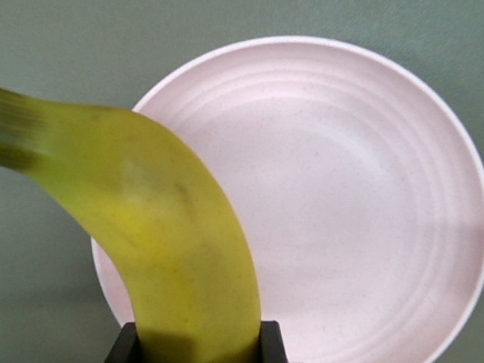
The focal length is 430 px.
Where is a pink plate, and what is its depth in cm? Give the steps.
Pixel: (350, 172)
Edge pixels: (251, 40), (442, 351)
Span in pixels = sqrt((442 - 251)**2 + (351 - 40)**2) = 365 px
Real span ~ 18.2 cm
Depth = focal length * real span / span in pixels = 430 * 18.2 / 365 = 21.4 cm
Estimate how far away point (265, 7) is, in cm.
21.4
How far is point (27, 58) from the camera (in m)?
0.230
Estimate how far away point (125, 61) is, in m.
0.226
